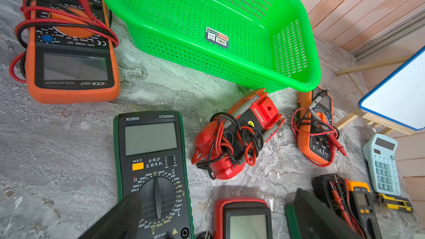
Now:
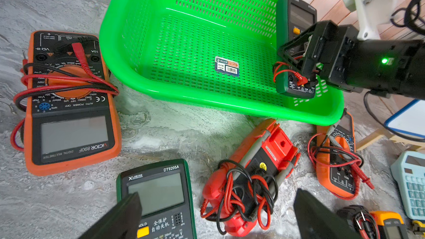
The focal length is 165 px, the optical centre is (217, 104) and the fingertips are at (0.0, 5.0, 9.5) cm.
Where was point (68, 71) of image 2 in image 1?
[71, 10]
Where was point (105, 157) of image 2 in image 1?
[105, 94]
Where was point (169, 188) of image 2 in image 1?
[163, 134]
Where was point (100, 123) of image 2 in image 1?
[101, 63]
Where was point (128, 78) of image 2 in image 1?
[124, 12]
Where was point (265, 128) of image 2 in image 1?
[255, 93]
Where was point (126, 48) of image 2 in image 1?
out of view
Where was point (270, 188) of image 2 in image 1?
[257, 139]
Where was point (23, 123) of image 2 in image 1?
[25, 52]
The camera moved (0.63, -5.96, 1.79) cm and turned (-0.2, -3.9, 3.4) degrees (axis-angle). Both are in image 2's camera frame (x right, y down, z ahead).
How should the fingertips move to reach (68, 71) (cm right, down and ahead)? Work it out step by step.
In image 1: (71, 10)
Lens distortion: small, but non-square pixels can throw off triangulation
Depth ≈ 20.0 cm
Right of the camera = (x - centre x) * depth / focal length = (68 - 217) * 20.0 / 165 = -18.1 cm
Down from the camera = (y - centre y) * depth / focal length = (71 - 104) * 20.0 / 165 = -4.0 cm
From the fingertips = (right, down, depth) - fingertips = (-18.1, -4.0, 20.0) - (0.0, 5.0, 9.5) = (-18.1, -9.0, 10.5) cm
Between the fingers? no
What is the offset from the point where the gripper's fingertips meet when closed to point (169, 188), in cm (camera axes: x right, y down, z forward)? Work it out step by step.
In image 1: (163, 134)
Lens distortion: small
Corrected for the turn = (163, 134) rotated by (0.2, 3.9, -3.4) degrees = (177, 136)
Shift in y = 136 - 188 = -52 px
Pixels from centre = 136 - 104 = 32 px
Depth = (focal length * move down - pixels from centre * move ahead) / shift = (165 * (-5.96) - 32 * 1.79) / (-52) = (-983.4 - 57.28) / (-52) = -1040.68 / (-52) = 20.0 cm
Right of the camera ≈ -5.8 cm
Down from the camera ≈ 9.5 cm
From the fingertips = (right, down, depth) - fingertips = (-5.8, 9.5, 20.0) - (0.0, 5.0, 9.5) = (-5.8, 4.5, 10.5) cm
Between the fingers? no
